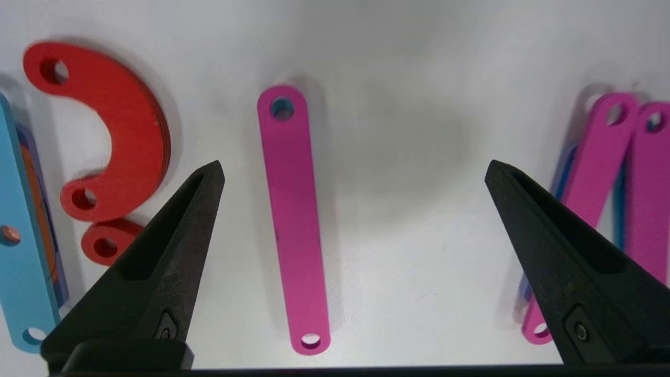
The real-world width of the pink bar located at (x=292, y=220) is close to 2.0 centimeters.
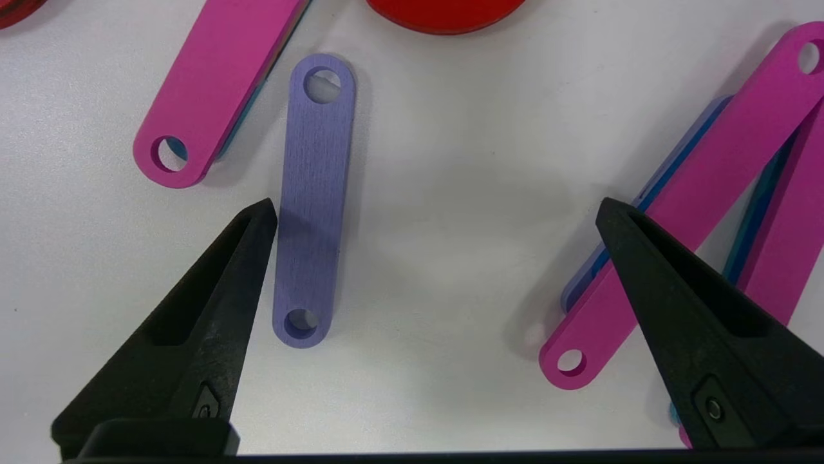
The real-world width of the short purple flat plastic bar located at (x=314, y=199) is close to 1.9 centimeters.
